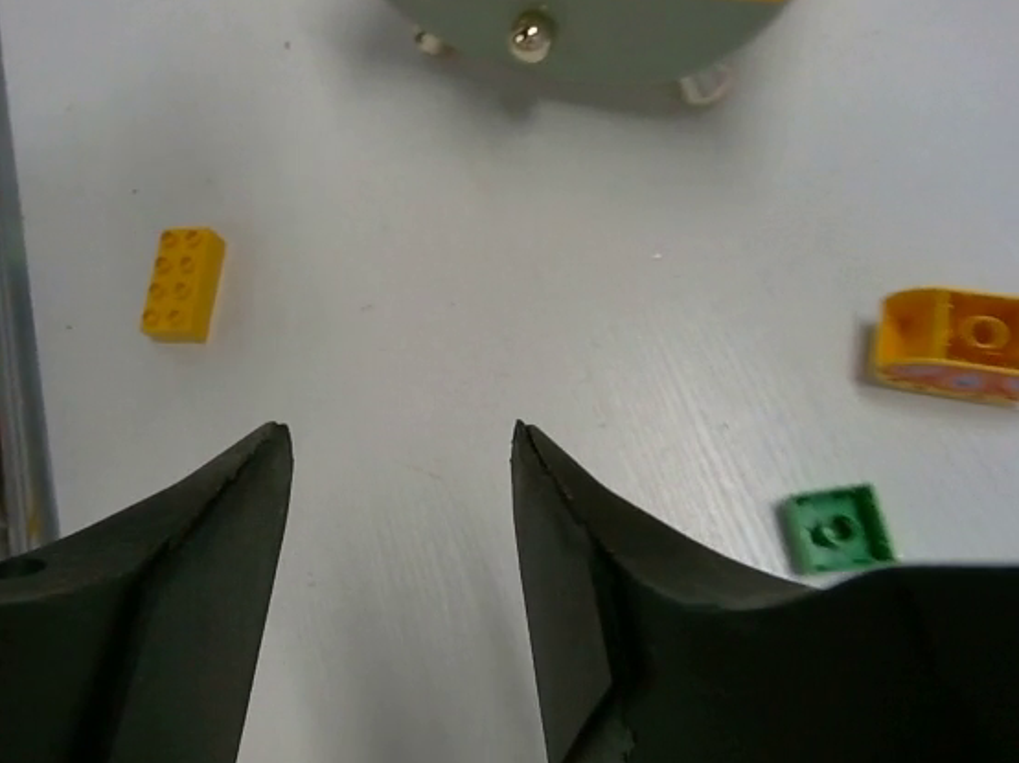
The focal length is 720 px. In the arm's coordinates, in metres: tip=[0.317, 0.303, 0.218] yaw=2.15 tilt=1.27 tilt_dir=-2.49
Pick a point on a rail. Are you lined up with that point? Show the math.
Rail: at (0, 280)
Where the gripper would land if lowered straight down: (514, 552)
Gap right in the picture ≈ -0.327 m
Gap up in the picture ≈ 0.178 m
Picture right, in the arm's axes = (cos(yaw), sin(yaw)) = (cos(2.15), sin(2.15)) = (-0.547, 0.837)
Picture up, in the arm's axes = (-sin(yaw), cos(yaw)) = (-0.837, -0.547)
Move = gap right × picture right + gap up × picture up = -0.327 × (-0.547, 0.837) + 0.178 × (-0.837, -0.547) = (0.030, -0.371) m
New position = tip + move = (0.317, 0.303) + (0.030, -0.371) = (0.347, -0.068) m
Length of the move = √(0.030² + (-0.371)²) = 0.372 m
Lined up (within 0.02 m)? 0.372 ≥ 0.02, so no
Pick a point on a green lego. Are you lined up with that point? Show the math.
Green lego: at (835, 526)
Where the gripper would land if lowered straight down: (514, 552)
Gap right in the picture ≈ 0.134 m
Gap up in the picture ≈ 0.006 m
Picture right, in the arm's axes = (cos(yaw), sin(yaw)) = (cos(2.15), sin(2.15)) = (-0.547, 0.837)
Picture up, in the arm's axes = (-sin(yaw), cos(yaw)) = (-0.837, -0.547)
Move = gap right × picture right + gap up × picture up = 0.134 × (-0.547, 0.837) + 0.006 × (-0.837, -0.547) = (-0.078, 0.109) m
New position = tip + move = (0.317, 0.303) + (-0.078, 0.109) = (0.239, 0.412) m
Length of the move = √((-0.078)² + 0.109²) = 0.134 m
Lined up (within 0.02 m)? 0.134 ≥ 0.02, so no
